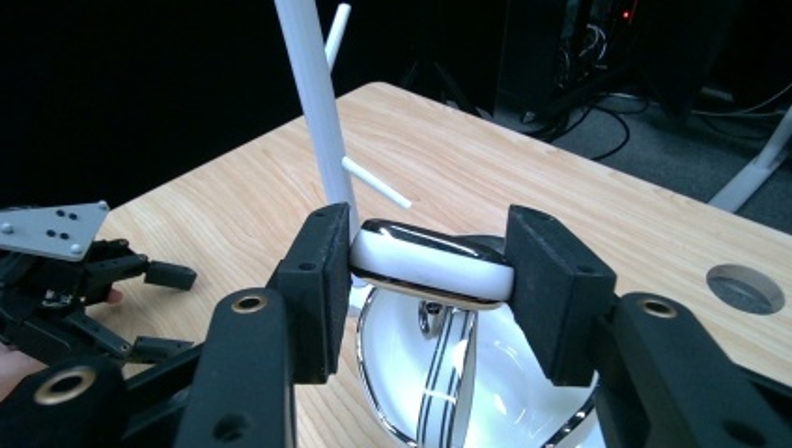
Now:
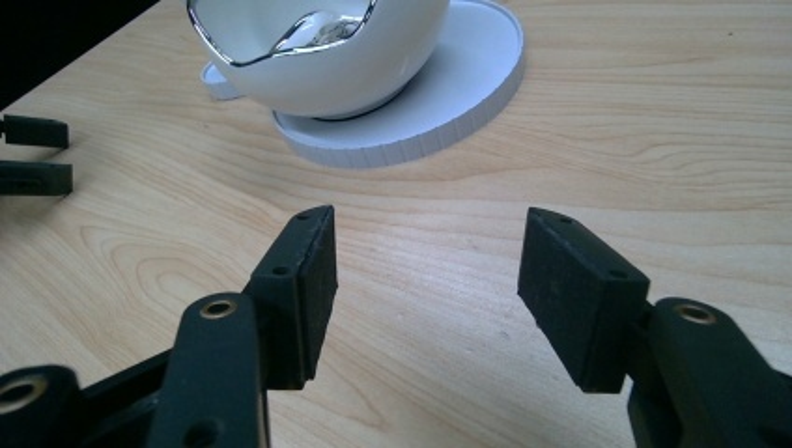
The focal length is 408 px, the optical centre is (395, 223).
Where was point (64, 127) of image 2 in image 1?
[193, 277]
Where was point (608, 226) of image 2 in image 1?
out of view
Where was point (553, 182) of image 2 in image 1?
out of view
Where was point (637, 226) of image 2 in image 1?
out of view
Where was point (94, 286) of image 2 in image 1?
out of view
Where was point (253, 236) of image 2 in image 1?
out of view
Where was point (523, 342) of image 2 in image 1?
out of view
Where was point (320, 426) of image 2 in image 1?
out of view
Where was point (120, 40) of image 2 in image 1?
[256, 155]
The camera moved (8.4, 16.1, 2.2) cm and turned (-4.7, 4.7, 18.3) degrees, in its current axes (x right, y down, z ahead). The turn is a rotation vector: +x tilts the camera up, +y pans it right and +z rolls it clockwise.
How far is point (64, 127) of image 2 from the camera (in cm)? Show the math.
Same point in image 1: (193, 277)
Lens distortion: small
With the camera's turn undone = (193, 277) rotated by (4.7, -4.7, -18.3) degrees = (176, 313)
Parallax in y = 313 - 127 = 186 px
Pixels from centre = 313 - 223 = 90 px
Depth = (focal length × move down - pixels from centre × move ahead) / parallax = (408 × 16.1 - 90 × 2.2) / 186 = (6568.8 - 198) / 186 = 6370.8 / 186 = 34.3 cm
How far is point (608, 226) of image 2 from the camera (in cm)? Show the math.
Same point in image 1: out of view, so can't triangulate
Estimated depth ≈ 16.6 cm
